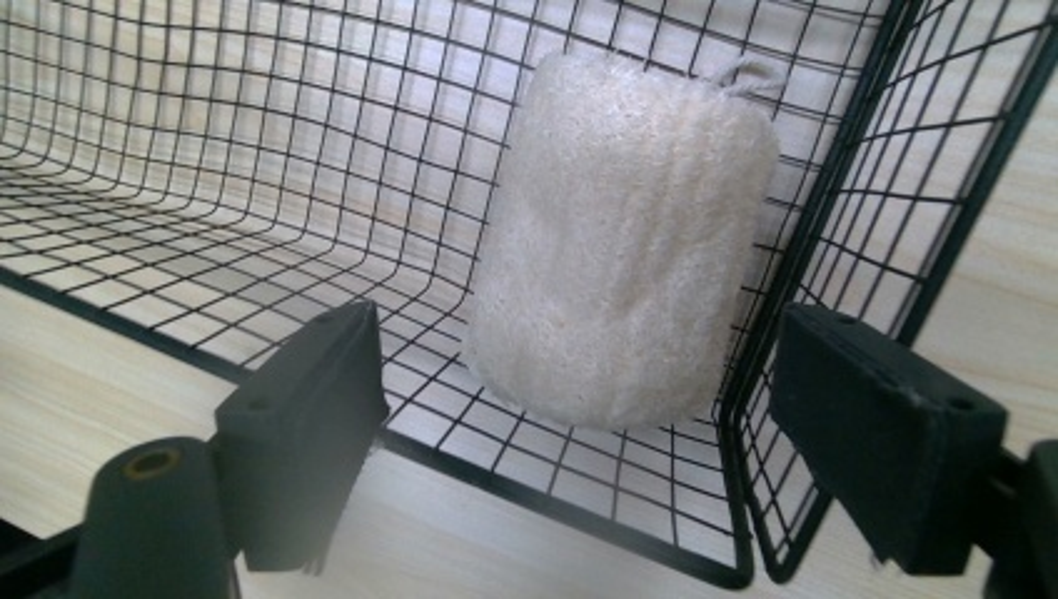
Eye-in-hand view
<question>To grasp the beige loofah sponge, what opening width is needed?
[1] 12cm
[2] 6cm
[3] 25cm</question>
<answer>[2]</answer>
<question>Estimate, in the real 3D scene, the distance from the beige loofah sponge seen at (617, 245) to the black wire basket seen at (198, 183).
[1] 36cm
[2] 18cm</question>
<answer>[2]</answer>
